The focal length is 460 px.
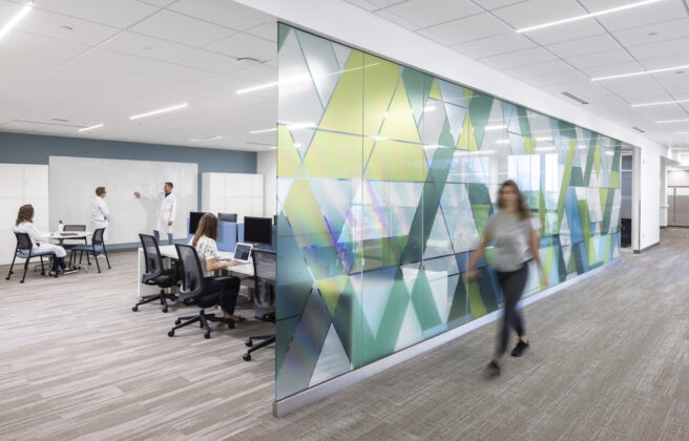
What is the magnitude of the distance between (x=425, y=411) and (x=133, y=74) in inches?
164

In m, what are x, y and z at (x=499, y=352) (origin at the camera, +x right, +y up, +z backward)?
(1.17, -0.99, -3.49)

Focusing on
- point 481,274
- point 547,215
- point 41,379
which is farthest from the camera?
point 547,215

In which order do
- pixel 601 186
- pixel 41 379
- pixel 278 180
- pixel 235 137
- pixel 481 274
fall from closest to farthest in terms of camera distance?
pixel 278 180 < pixel 41 379 < pixel 481 274 < pixel 601 186 < pixel 235 137

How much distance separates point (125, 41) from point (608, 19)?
12.3 feet

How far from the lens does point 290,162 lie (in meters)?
2.90

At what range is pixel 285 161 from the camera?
2.87 metres

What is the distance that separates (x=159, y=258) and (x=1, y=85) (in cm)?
264

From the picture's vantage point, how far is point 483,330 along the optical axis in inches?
184

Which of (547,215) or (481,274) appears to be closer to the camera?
(481,274)

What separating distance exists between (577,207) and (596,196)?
3.58ft

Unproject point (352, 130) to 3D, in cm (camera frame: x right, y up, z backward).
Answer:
(6, 65, -333)

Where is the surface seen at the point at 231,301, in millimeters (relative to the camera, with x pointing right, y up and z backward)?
(-1109, -800, -4551)

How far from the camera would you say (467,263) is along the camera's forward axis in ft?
15.4

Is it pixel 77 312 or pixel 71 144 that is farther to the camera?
pixel 71 144

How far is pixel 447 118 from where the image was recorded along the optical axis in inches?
171

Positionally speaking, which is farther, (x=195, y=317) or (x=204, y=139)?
(x=204, y=139)

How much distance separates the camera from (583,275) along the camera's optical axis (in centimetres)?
739

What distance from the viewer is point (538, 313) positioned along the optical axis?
5.33 metres

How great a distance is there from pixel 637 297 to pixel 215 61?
19.6ft

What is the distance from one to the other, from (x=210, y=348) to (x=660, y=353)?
12.8 ft

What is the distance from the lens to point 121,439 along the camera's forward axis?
102 inches

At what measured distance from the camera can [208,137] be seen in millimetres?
9859
